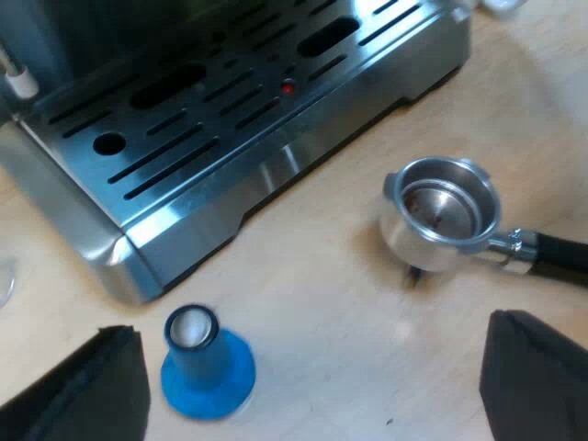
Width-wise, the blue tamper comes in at 0.048 meters.
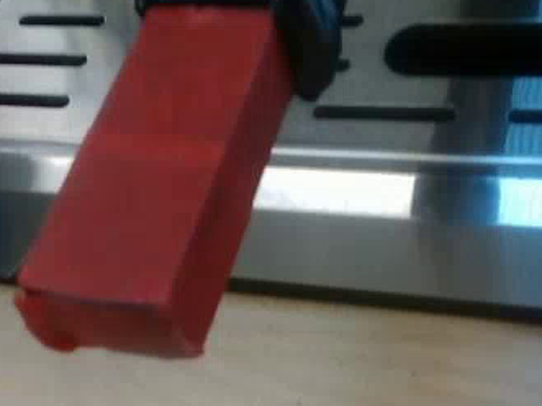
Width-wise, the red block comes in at 0.024 meters.
